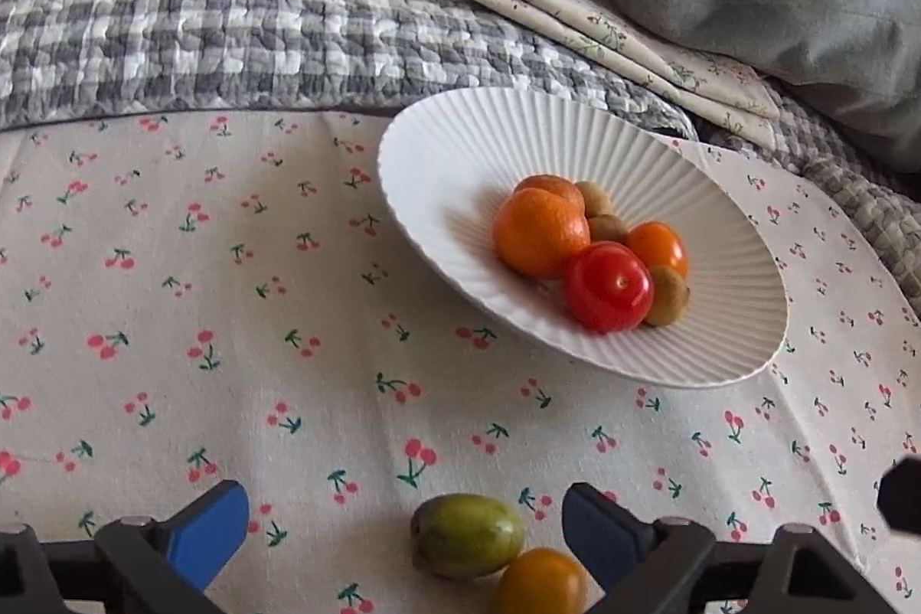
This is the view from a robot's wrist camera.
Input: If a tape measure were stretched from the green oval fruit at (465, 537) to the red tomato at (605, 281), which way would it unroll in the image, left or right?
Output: right
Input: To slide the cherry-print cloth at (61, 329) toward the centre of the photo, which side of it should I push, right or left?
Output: left
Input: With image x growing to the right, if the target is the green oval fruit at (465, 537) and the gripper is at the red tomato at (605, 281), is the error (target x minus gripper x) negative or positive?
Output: negative
